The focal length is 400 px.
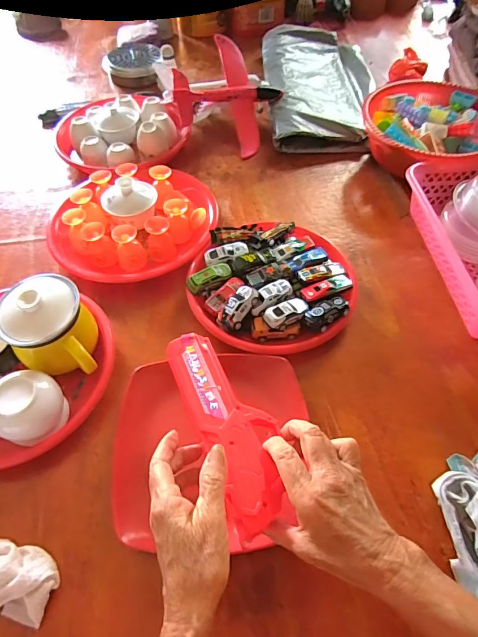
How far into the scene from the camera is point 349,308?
1.672ft

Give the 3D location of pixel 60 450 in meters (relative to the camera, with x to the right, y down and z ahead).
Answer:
(-0.199, 0.148, 0.443)

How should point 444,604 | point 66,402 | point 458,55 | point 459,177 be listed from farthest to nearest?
point 458,55 → point 459,177 → point 66,402 → point 444,604

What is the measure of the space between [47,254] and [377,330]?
0.495 metres

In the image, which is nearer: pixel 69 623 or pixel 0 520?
pixel 69 623

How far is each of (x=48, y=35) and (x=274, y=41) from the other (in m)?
0.642

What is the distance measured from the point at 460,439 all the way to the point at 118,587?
15.22 inches

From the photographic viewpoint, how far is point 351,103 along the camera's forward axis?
808mm

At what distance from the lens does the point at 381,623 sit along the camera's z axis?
0.351 m

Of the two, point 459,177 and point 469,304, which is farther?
point 459,177

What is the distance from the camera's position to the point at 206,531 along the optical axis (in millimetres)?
288

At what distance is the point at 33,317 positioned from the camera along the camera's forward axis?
43.5 centimetres

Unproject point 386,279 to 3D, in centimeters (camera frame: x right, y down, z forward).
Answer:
(21.5, -5.6, 57.9)

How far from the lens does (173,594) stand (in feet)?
0.897

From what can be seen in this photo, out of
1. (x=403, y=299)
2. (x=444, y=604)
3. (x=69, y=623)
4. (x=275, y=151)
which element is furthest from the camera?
(x=275, y=151)

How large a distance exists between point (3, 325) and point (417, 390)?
480 millimetres

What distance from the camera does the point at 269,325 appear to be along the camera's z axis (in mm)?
496

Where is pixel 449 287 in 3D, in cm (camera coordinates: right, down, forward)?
(29.0, -4.2, 54.8)

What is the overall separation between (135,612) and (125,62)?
101.5 centimetres

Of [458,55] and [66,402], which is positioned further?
[458,55]

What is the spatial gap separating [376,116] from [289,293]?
16.40 inches

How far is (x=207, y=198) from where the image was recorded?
64.6 centimetres

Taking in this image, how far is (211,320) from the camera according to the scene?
1.676 ft
